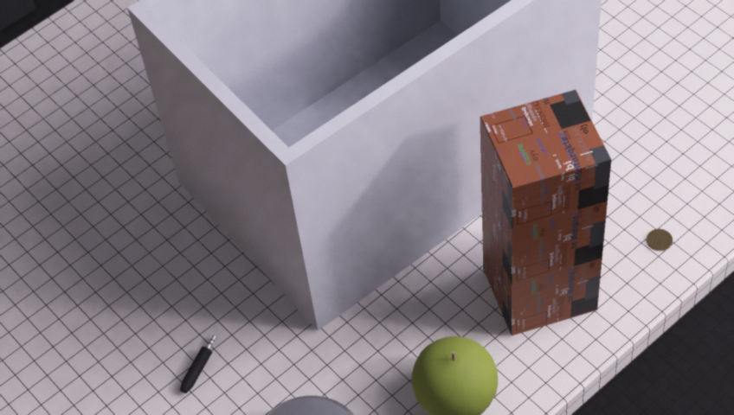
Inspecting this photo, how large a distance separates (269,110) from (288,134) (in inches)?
1.22

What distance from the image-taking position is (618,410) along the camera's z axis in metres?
2.024

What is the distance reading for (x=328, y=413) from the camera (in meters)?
1.122

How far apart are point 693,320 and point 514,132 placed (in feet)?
3.673

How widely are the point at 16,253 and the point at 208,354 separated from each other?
20.5 centimetres

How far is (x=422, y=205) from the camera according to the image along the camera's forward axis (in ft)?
3.893

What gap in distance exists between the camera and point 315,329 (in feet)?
3.958

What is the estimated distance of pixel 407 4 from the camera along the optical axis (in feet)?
4.391

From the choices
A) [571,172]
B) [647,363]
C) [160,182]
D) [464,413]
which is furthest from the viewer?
[647,363]

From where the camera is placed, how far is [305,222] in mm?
1090

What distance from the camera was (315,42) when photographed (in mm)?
1286

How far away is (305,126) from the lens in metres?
1.326

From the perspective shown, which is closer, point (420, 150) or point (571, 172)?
point (571, 172)

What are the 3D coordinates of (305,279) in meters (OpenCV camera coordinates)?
(-0.047, 0.055, 1.149)

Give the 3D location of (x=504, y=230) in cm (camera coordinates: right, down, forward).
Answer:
(10.0, 1.7, 109.7)

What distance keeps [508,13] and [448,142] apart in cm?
11.5

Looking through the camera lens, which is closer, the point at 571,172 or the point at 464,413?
the point at 571,172
